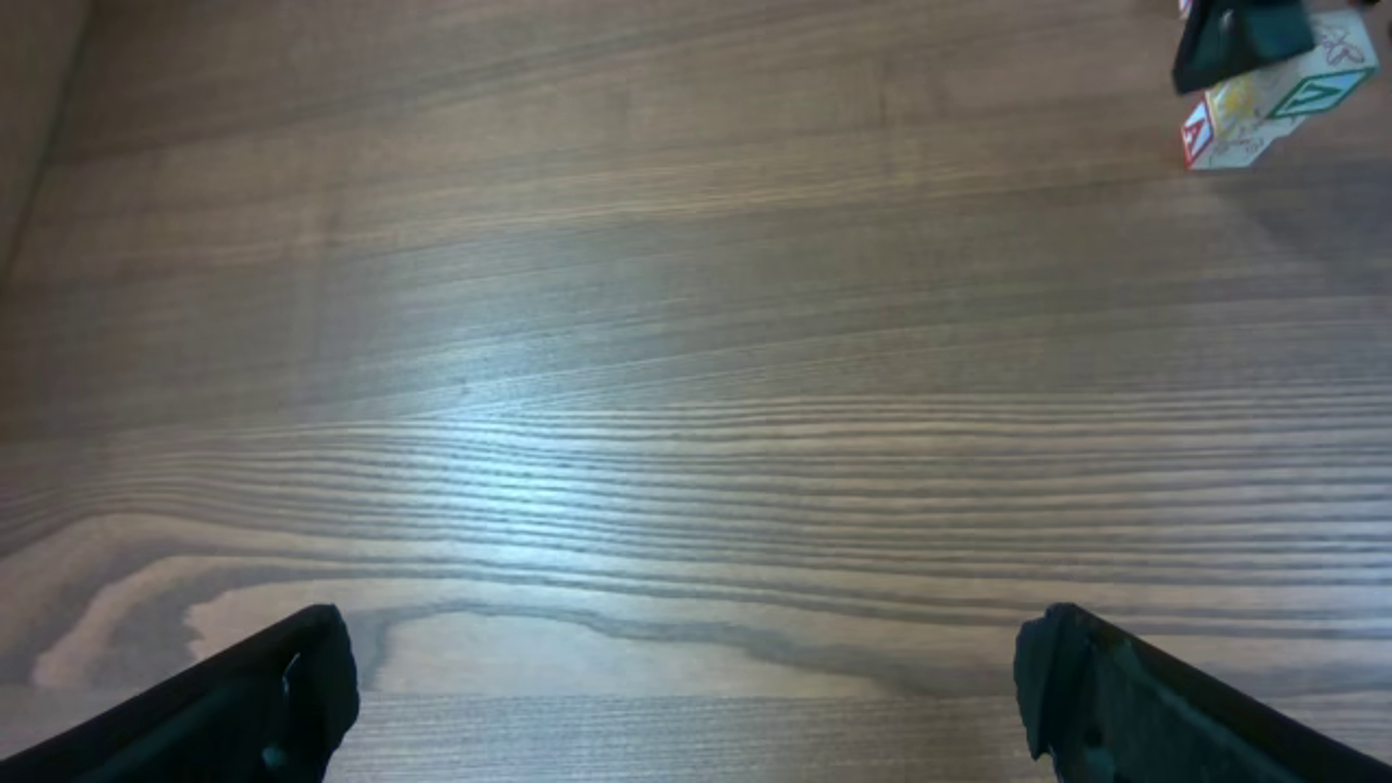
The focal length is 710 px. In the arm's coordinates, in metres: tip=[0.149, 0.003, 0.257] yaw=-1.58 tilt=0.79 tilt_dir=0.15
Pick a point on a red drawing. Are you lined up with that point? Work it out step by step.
Red drawing: pixel (1340, 51)
Spot straight below the gripper: (784, 634)
Gap right in the image ≈ 0.251 m
Gap up in the image ≈ 0.239 m
Image right, in the arm's axes = (cos(yaw), sin(yaw)) = (cos(-1.58), sin(-1.58)) = (-0.009, -1.000)
Image up, in the arm's axes = (-sin(yaw), cos(yaw)) = (1.000, -0.009)
Move = gap right × image right + gap up × image up = 0.251 × (-0.009, -1.000) + 0.239 × (1.000, -0.009) = (0.237, -0.253) m
Target = tip + move = (0.149, 0.003) + (0.237, -0.253) = (0.386, -0.250) m
Length of the move = √(0.237² + (-0.253)²) = 0.347 m
Lined up (within 0.02 m)? 0.347 ≥ 0.02, so no
